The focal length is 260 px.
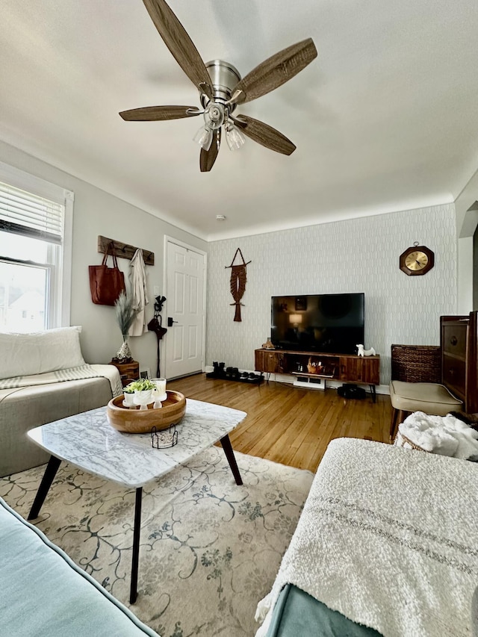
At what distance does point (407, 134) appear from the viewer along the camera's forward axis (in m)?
2.15

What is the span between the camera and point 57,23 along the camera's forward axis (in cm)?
140

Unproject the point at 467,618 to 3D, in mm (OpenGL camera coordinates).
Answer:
(372, -490, -421)

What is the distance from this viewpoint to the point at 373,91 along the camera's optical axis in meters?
1.76

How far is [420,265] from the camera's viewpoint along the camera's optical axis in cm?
336

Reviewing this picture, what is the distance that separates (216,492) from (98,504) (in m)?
0.63

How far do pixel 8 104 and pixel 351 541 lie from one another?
3208 millimetres

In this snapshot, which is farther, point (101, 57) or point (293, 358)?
point (293, 358)

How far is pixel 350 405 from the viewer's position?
10.1 ft

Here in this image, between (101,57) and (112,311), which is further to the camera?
(112,311)

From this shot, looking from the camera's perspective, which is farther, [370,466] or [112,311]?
[112,311]

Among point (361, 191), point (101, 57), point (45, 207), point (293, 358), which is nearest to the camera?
point (101, 57)

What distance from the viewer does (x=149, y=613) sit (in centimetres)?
88

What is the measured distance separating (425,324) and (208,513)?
3.40 meters

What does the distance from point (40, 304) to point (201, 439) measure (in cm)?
238

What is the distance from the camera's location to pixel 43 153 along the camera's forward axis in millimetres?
2480

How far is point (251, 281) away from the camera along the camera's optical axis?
178 inches

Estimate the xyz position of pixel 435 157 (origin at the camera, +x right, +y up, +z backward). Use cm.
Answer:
(187, 153, -245)

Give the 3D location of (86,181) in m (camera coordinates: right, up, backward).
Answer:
(-1.72, 1.54, -2.90)

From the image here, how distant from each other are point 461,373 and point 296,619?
1843 mm

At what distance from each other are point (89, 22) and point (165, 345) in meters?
3.28

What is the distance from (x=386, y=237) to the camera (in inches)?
141

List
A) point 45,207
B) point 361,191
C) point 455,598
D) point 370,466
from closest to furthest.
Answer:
point 455,598 → point 370,466 → point 45,207 → point 361,191
